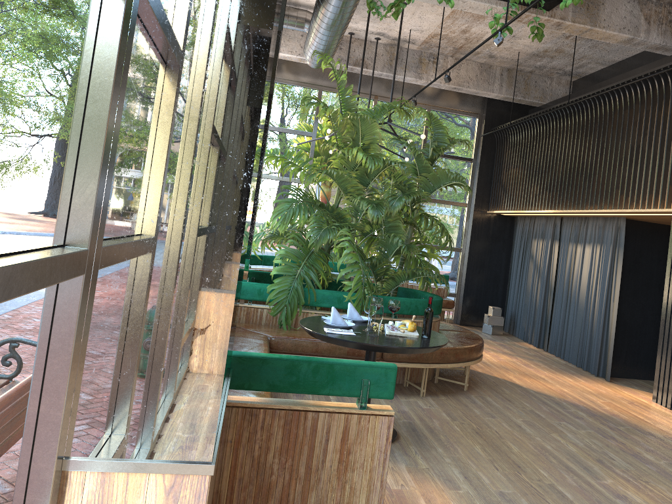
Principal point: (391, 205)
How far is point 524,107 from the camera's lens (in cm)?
1054

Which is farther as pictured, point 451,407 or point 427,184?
point 427,184

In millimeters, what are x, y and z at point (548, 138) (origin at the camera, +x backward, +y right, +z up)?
(-8526, 2292, 984)

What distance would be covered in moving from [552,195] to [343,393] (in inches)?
239

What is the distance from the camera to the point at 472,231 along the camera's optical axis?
405 inches

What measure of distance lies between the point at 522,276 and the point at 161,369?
28.4 feet

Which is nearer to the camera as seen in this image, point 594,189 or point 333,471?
point 333,471

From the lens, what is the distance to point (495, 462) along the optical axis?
13.2ft

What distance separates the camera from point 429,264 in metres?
7.10

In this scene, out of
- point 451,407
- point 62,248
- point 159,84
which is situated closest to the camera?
point 62,248

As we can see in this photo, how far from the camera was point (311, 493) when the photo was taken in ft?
8.80

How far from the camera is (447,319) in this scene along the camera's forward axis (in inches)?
385

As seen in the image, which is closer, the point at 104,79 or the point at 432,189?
the point at 104,79

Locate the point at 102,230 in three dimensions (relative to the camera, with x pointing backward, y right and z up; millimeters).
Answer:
(-1578, -784, -67)

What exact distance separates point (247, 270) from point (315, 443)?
10.1 feet

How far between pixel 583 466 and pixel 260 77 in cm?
375

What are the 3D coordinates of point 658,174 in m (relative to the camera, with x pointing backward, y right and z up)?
(-6.04, 2.77, 0.32)

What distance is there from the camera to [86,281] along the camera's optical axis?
5.00 ft

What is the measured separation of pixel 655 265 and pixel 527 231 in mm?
2564

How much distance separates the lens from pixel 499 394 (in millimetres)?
5860

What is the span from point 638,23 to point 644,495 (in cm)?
490

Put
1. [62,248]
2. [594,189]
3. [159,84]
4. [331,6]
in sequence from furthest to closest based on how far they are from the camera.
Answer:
1. [594,189]
2. [331,6]
3. [159,84]
4. [62,248]

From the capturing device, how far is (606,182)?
6924mm
